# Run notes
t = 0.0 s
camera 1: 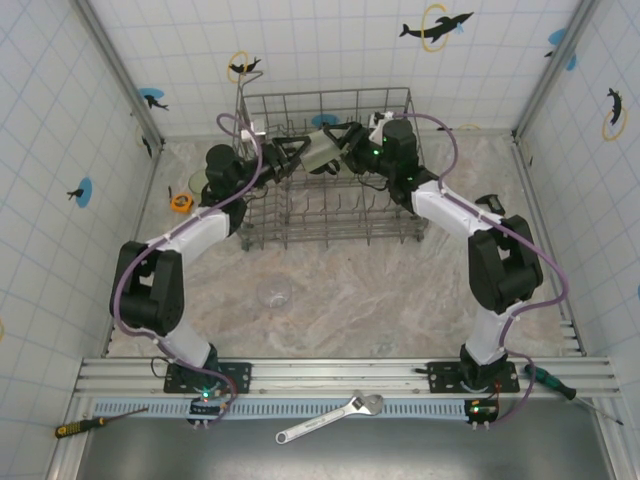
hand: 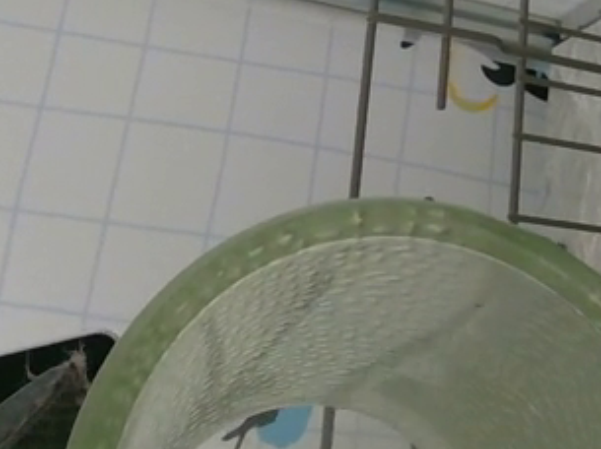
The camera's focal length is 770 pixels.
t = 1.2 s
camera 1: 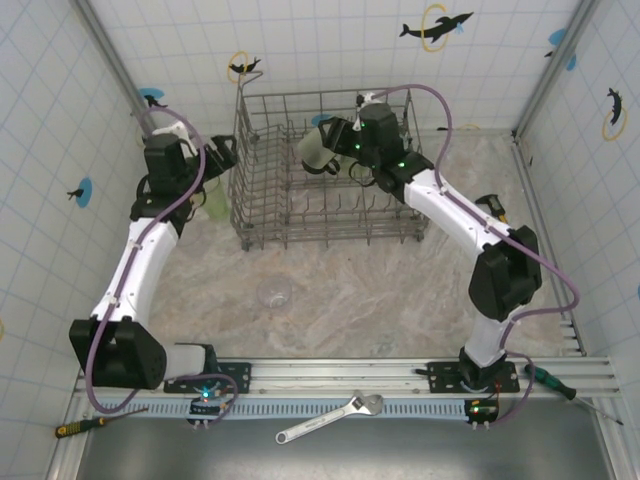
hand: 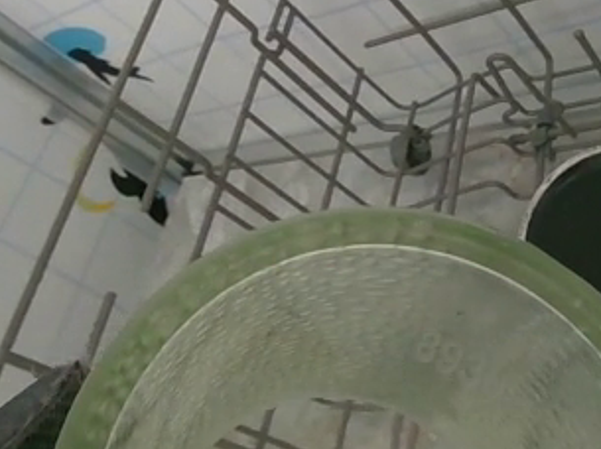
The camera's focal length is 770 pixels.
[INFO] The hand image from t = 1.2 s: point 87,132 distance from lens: 76.1cm
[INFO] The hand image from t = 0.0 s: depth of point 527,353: 9.6cm
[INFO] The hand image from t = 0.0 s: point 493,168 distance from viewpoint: 74.3cm
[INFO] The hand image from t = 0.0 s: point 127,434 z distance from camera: 7.5cm
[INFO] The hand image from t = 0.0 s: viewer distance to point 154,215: 68.4cm
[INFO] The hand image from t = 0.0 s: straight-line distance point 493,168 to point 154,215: 32.3cm
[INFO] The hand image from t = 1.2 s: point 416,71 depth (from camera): 56.4cm
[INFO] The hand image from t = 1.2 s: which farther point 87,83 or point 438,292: Point 87,83
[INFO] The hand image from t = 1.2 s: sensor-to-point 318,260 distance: 8.4cm
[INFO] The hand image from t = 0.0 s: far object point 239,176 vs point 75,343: Point 239,176
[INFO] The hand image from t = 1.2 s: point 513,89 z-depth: 49.7cm
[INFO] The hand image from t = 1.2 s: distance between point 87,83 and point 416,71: 32.9cm
